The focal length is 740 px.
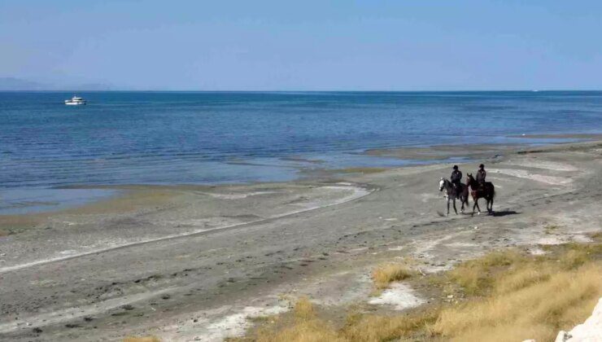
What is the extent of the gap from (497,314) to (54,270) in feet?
43.2

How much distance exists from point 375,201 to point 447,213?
182 inches

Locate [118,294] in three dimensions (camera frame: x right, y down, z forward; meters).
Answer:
(-4.71, 3.18, 19.06)

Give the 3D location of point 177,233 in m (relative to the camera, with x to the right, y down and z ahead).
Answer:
(-4.61, 2.33, 27.64)

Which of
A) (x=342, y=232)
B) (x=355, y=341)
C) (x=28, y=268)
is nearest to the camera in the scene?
(x=355, y=341)

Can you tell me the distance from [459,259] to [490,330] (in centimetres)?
836

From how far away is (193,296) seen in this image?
18.7 metres

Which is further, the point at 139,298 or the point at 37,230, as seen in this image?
the point at 37,230

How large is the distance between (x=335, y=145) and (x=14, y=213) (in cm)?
3947

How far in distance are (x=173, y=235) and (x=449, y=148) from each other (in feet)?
135

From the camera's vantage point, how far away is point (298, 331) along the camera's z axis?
14922 mm

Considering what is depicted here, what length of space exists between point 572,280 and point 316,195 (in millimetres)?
20975

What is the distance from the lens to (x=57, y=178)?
44.2 metres

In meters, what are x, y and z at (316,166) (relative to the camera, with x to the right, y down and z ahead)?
(1.02, -0.30, 50.12)

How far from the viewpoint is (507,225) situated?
26.8m

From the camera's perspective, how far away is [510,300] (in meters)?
15.6

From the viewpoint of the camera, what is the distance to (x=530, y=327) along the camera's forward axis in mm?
13102

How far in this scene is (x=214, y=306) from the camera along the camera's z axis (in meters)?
17.8

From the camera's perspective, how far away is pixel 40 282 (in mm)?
20172

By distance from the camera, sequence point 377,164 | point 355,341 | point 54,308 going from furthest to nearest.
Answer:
point 377,164 > point 54,308 > point 355,341

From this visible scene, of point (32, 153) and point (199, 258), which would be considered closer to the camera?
point (199, 258)

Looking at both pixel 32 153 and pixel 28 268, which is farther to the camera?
pixel 32 153

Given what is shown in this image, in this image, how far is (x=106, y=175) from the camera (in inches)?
1794
